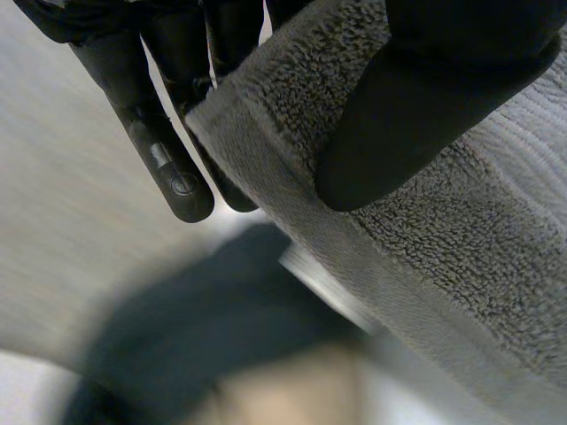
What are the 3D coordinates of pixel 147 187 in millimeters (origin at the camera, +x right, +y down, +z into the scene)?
(-233, -48, 590)

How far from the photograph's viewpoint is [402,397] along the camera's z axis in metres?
0.22

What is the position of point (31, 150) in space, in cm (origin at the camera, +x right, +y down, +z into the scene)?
(-37.7, -9.8, 51.4)

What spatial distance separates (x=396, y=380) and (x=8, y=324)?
621 mm

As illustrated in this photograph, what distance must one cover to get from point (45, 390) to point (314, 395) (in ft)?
1.92

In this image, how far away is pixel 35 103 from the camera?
19.68 inches

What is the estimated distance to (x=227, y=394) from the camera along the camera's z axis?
0.23 metres

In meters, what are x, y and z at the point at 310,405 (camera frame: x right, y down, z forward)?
(0.017, 0.121, 0.219)

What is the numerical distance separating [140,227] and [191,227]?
88 mm

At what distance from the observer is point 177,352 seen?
9.02 inches

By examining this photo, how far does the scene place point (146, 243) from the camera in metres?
0.61

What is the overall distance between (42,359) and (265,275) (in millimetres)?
578

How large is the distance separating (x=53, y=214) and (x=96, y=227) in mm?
64

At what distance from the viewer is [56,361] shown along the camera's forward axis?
0.60 m

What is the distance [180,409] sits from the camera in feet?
0.75

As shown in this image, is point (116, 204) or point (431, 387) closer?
point (431, 387)

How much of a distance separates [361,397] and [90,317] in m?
0.54

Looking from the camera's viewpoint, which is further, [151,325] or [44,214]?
[44,214]

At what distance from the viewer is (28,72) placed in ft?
1.60

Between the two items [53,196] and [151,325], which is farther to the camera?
[53,196]

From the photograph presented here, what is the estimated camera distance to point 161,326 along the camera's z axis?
237 millimetres
